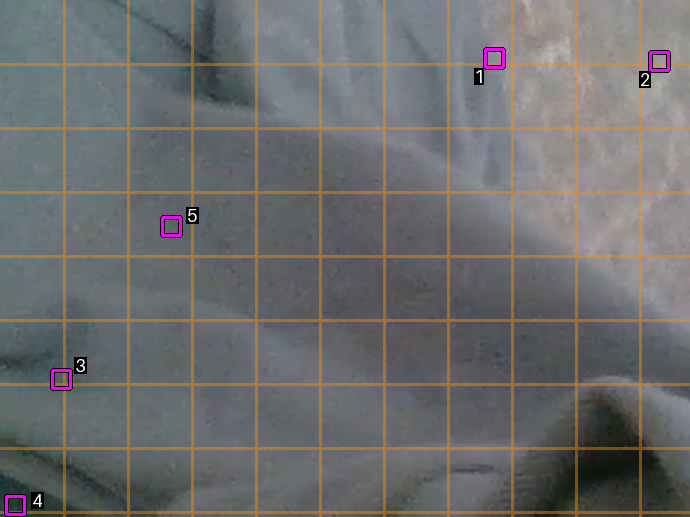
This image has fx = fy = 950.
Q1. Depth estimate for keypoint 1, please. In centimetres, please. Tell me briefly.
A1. It's roughly 43.1 cm from the lens.

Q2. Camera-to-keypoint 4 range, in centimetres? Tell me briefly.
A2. It's about 27.8 cm away.

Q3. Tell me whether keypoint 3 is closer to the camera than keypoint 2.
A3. yes

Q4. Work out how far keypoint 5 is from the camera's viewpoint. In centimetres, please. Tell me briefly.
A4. 30.4 cm.

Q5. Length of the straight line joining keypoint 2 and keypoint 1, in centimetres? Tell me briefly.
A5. Straight line: 12.0 cm.

